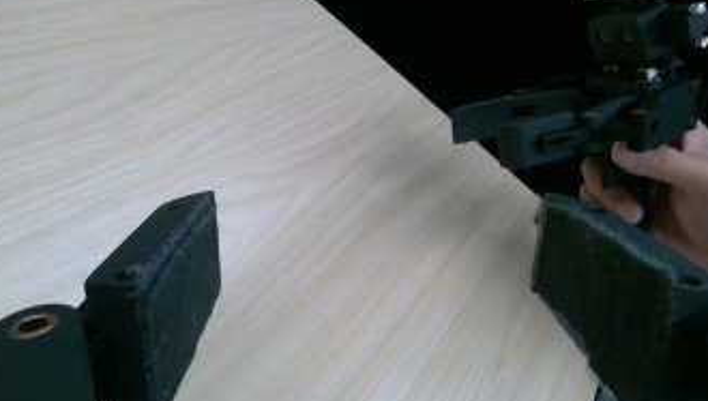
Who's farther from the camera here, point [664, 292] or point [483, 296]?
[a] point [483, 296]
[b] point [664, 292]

[a]

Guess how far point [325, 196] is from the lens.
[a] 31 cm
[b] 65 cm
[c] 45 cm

[a]

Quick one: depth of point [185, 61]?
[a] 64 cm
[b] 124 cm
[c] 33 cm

[c]

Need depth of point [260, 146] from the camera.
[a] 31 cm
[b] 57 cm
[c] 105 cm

[a]

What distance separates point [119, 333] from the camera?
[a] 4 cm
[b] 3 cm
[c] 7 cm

[c]

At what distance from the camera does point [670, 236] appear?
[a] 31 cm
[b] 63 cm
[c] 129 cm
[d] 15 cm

[a]

